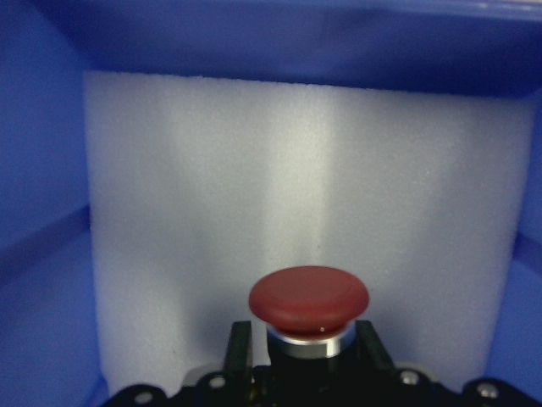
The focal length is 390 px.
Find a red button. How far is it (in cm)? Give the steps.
Pixel: (306, 300)
Edge pixels: (249, 303), (368, 298)
Size in pixels = sqrt((368 - 249)**2 + (303 - 298)**2) = 119 px
Physical size ~ 4.2 cm
Depth = focal length * physical size / size in pixels = 390 * 4.2 / 119 = 13.8 cm
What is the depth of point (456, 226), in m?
0.163
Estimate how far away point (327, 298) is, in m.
0.136
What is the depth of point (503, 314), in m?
0.168
